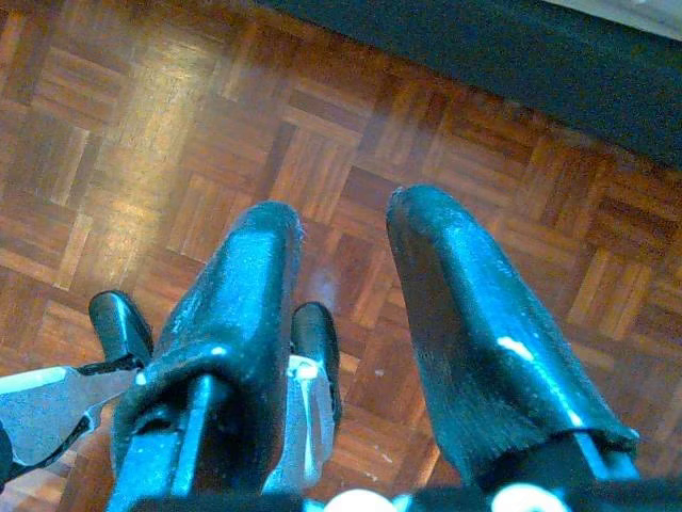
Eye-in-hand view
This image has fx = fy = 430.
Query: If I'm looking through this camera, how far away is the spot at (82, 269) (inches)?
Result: Approx. 27.1 in
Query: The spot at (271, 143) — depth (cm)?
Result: Approx. 66.8 cm
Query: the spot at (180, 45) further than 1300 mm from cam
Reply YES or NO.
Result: NO
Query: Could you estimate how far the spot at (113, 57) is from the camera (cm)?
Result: Approx. 66.6 cm
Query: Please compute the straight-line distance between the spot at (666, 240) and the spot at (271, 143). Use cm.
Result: Approx. 64.1 cm
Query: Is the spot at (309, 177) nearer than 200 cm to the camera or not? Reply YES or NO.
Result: YES
